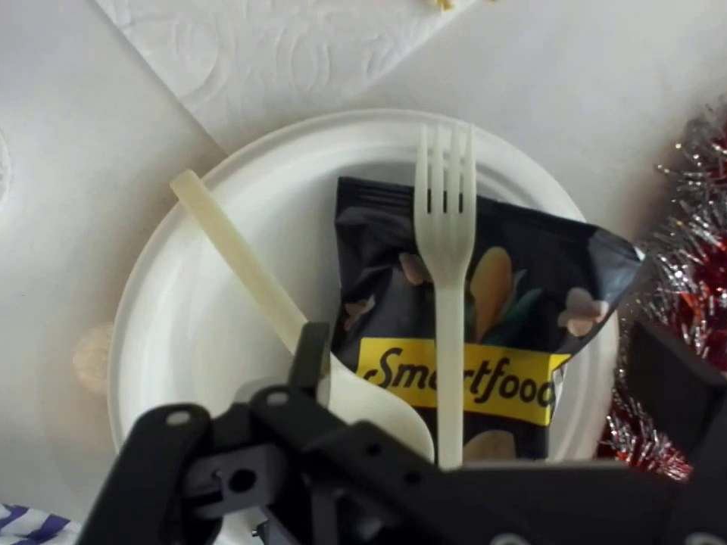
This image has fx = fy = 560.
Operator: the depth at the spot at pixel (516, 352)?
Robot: 0.212m.
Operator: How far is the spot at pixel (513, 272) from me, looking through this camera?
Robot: 0.211m.
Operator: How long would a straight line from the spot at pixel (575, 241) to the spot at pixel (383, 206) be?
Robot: 0.073m.
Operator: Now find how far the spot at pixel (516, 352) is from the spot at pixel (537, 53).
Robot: 0.135m.
